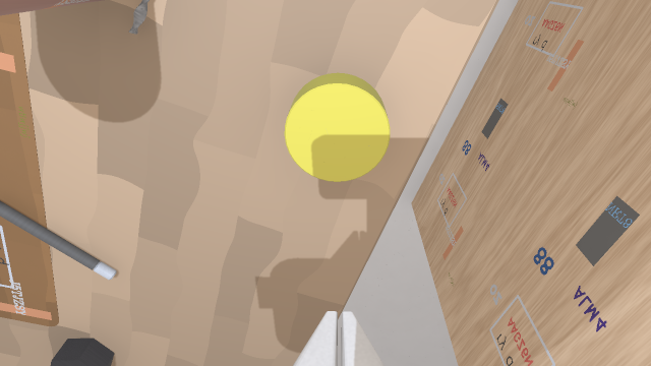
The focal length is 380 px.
Q: Which of these two is further from the camera: the nut seen at (82, 354), the cylinder seen at (337, 128)?
A: The nut.
Q: Which of these two is further from the camera: the pen seen at (56, 241), the spot at pixel (624, 120)?
A: The spot at pixel (624, 120).
Q: Which of these two is further from the camera: the spot at pixel (9, 160), the spot at pixel (439, 226)?
A: The spot at pixel (439, 226).
